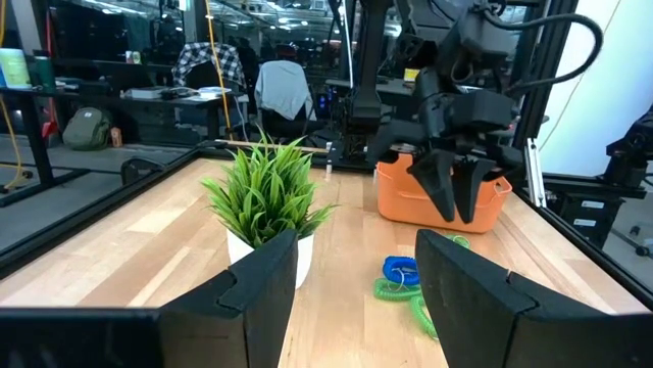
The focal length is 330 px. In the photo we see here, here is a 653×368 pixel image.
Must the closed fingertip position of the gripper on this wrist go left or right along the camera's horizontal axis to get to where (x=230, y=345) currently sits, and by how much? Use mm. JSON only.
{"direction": "left", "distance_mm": 25}

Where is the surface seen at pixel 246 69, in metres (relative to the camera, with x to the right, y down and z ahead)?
(-0.381, -0.547, 1.517)

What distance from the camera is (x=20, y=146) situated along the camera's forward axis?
2.50 meters

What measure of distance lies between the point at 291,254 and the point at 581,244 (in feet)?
1.91

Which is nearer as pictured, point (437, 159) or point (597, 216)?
point (437, 159)

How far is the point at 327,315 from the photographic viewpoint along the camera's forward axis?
33.2cm

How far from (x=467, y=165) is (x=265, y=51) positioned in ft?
9.96

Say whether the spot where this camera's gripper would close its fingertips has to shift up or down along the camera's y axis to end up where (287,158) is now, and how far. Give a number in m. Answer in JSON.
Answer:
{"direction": "up", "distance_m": 0.048}

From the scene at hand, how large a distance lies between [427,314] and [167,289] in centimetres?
27.5

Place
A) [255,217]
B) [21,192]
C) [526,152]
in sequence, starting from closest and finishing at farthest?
1. [255,217]
2. [526,152]
3. [21,192]

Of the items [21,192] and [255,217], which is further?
[21,192]

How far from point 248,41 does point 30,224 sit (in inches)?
85.27

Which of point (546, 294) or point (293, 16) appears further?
point (293, 16)

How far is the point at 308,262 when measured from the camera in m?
0.36

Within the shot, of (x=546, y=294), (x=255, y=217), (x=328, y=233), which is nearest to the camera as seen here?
(x=546, y=294)

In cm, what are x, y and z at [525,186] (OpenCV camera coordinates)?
(42.0, -0.3, 70.0)

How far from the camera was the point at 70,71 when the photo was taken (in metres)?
2.49

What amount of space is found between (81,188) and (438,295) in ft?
8.70

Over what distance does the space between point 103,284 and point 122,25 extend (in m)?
3.35

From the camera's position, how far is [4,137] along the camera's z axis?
2624 millimetres

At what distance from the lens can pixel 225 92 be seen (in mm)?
1293

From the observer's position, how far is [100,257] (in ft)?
1.30

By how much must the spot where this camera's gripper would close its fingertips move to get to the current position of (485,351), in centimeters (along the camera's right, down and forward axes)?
(2.2, 1.5, -4.1)

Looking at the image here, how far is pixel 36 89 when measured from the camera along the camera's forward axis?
1.85 meters

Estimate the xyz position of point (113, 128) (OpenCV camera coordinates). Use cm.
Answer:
(-179.1, -49.5, 272.2)

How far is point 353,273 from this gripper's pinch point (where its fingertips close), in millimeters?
305

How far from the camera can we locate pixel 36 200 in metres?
1.96
